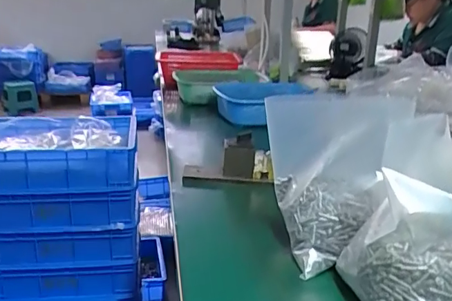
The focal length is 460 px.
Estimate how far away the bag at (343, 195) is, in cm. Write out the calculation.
Endpoints: (306, 94), (306, 280)
Physical size ≈ 22.9 cm
Size in pixels = 280 - 94 = 186 px
Distance from the camera = focal length * physical size / size in pixels = 460 * 22.9 / 186 = 56.6 cm
